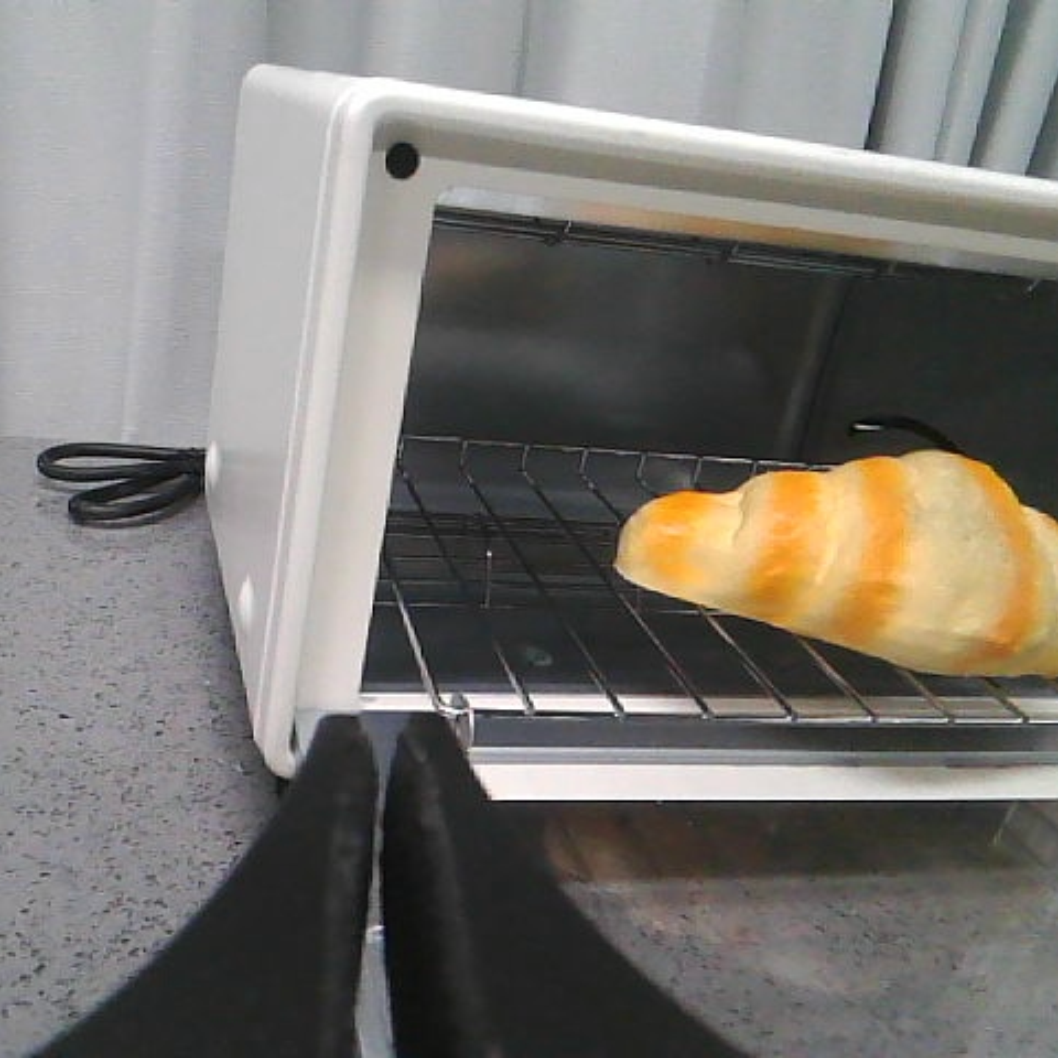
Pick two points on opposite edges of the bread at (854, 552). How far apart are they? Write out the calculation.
Actual size ≈ 5.3 cm
Endpoints: (854, 461), (854, 649)
Size in the image = 649 − 461 = 188 px
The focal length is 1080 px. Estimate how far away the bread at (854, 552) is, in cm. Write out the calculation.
Distance from the camera = focal length × actual size / size in the image = 1080 × 5.3 / 188 = 30.4 cm
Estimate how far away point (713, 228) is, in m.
0.277
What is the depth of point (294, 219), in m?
0.279
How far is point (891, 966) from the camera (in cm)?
29.2
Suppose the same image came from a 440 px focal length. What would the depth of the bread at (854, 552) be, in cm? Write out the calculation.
Distance from the camera = focal length × actual size / size in the image = 440 × 5.3 / 188 = 12.4 cm
